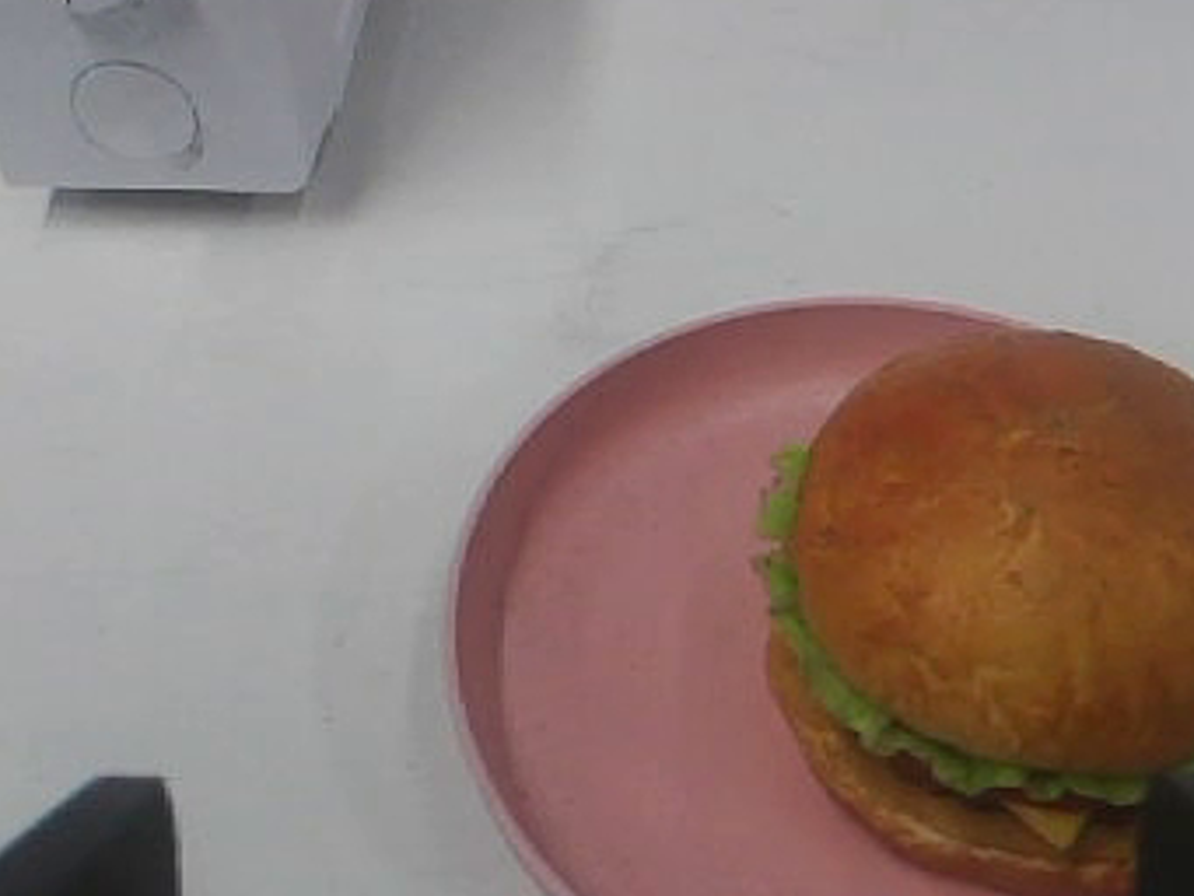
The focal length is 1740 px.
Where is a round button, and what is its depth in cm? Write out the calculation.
Position in the image: (134, 113)
Opposite edges: (75, 110), (194, 110)
Size in pixels = 194 - 75 = 119 px
Real size ~ 3.4 cm
Distance = focal length * real size / size in pixels = 1740 * 3.4 / 119 = 49.7 cm
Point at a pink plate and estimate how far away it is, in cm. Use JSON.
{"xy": [653, 796], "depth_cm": 40.0}
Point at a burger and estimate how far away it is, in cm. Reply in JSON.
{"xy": [1045, 596], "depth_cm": 32.7}
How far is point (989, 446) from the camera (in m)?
0.341
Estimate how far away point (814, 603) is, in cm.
36.2
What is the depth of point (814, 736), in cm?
38.3
